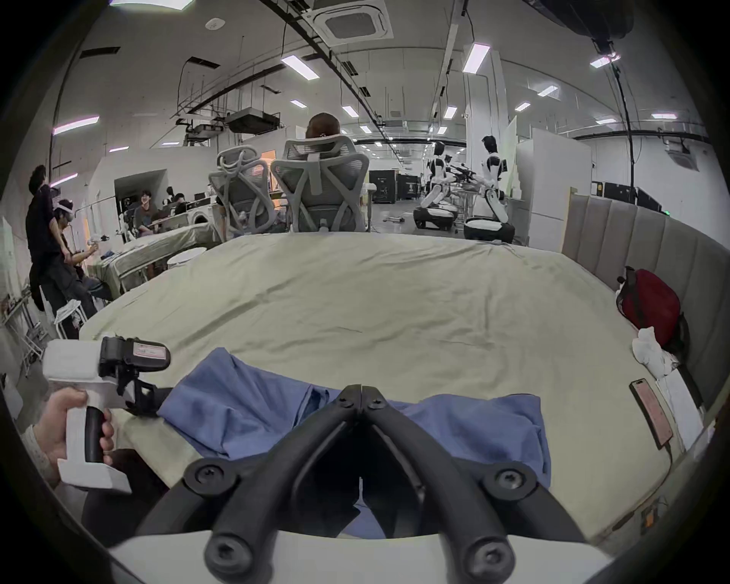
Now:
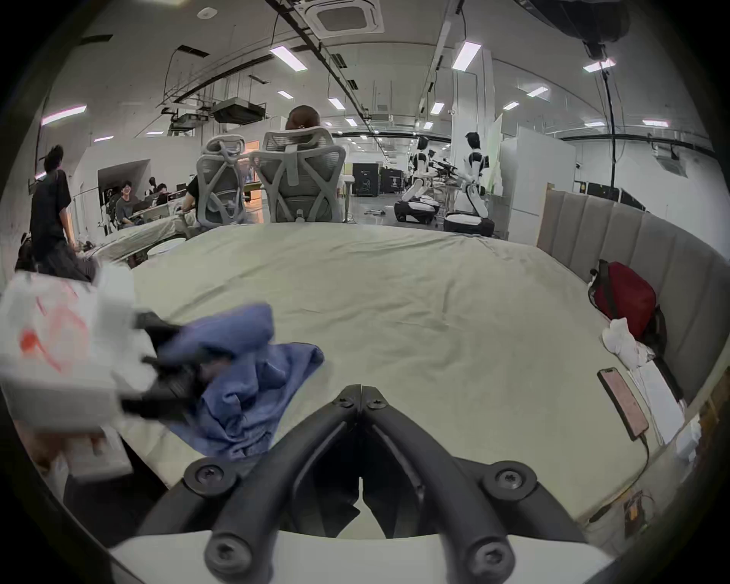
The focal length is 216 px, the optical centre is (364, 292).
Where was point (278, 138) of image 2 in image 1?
[299, 147]
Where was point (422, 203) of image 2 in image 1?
[441, 209]
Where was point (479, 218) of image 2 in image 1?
[499, 223]
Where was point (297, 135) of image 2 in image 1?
[319, 144]
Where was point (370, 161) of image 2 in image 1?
[385, 167]
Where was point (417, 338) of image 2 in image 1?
[463, 357]
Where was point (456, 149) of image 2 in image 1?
[471, 153]
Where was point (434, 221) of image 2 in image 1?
[454, 227]
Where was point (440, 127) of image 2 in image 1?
[454, 132]
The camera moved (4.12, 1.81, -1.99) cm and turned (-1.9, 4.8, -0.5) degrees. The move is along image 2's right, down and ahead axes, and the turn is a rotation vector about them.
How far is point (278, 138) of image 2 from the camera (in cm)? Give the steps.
Match in image 1: (299, 147)
Lens distortion: too large to triangulate
Depth ≈ 82.6 cm
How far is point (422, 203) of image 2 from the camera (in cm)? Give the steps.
Match in image 1: (441, 209)
Lens distortion: too large to triangulate
Depth ≈ 356.6 cm
